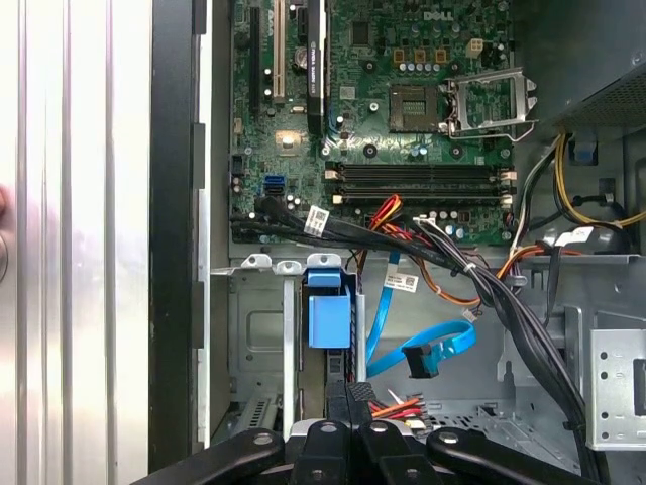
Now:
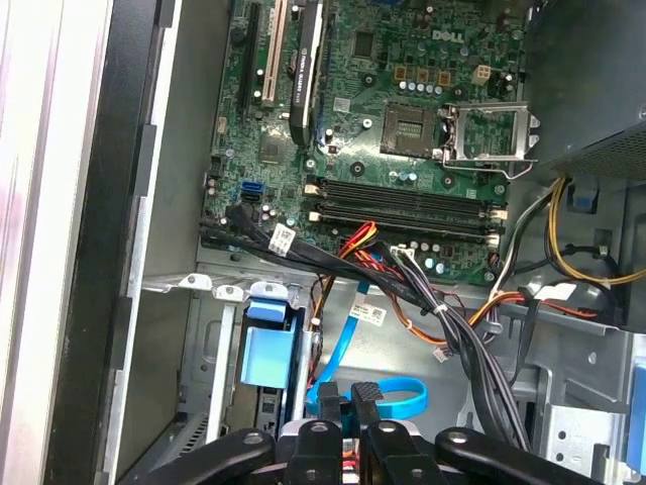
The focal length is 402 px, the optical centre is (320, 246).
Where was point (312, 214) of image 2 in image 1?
[335, 198]
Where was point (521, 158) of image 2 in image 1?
[522, 120]
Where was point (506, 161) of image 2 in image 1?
[508, 125]
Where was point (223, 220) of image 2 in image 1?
[252, 215]
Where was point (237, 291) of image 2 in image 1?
[295, 264]
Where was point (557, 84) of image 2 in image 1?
[548, 46]
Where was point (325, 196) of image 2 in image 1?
[344, 180]
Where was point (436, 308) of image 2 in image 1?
[466, 267]
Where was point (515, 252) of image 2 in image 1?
[527, 209]
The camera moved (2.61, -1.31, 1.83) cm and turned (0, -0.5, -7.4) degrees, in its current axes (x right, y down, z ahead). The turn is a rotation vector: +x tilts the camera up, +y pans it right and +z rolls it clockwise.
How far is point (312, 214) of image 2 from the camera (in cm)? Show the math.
Same point in image 1: (335, 198)
Lens distortion: small
Without the rotation = (335, 198) rotated by (0, 0.5, 7.4) degrees = (345, 201)
Parallax in x = 345 − 312 = 33 px
Pixels from centre = 345 − 320 = 25 px
Depth = (focal length × move right − pixels from centre × move ahead) ÷ parallax = (402 × 2.61 − 25 × 1.83) ÷ 33 = (1049.22 − 45.75) ÷ 33 = 1003.47 ÷ 33 = 30.4 cm
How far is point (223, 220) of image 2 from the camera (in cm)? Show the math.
Same point in image 1: (252, 215)
Lens distortion: small
Without the rotation = (252, 215) rotated by (0, 0.5, 7.4) degrees = (260, 207)
Parallax in x = 260 − 223 = 37 px
Pixels from centre = 260 − 320 = -60 px
Depth = (focal length × move right − pixels from centre × move ahead) ÷ parallax = (402 × 2.61 − (-60) × 1.83) ÷ 37 = (1049.22 − (-109.8)) ÷ 37 = 1159.02 ÷ 37 = 31.3 cm
